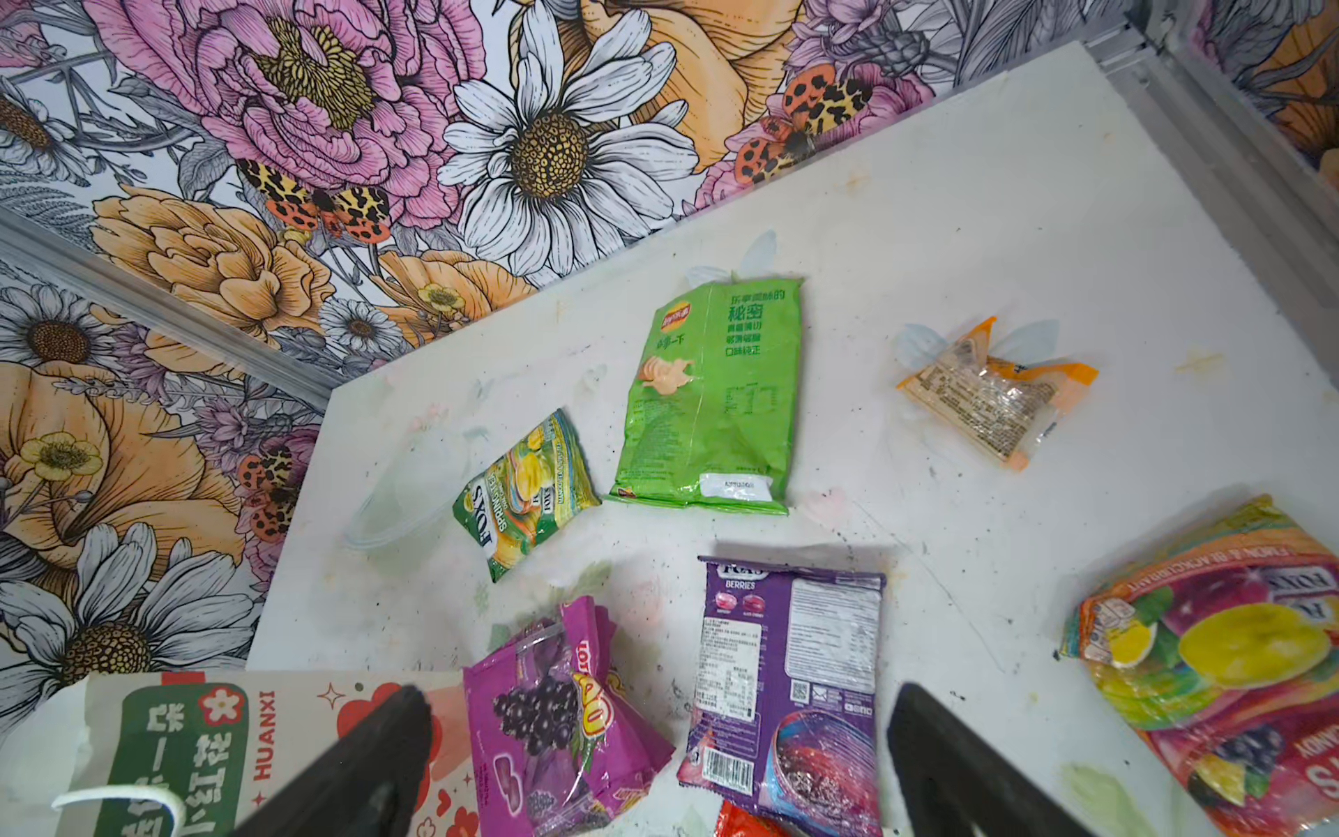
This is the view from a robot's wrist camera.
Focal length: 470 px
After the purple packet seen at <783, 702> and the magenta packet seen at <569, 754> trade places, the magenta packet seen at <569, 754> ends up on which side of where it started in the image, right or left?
Right.
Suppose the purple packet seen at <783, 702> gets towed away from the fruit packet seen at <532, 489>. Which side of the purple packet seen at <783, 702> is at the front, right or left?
Right.
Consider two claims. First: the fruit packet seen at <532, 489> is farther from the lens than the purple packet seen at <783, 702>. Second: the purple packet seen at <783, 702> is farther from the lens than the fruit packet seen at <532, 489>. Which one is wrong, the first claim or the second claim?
The second claim.
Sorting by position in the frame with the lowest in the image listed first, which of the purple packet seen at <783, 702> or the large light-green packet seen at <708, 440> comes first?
The purple packet.
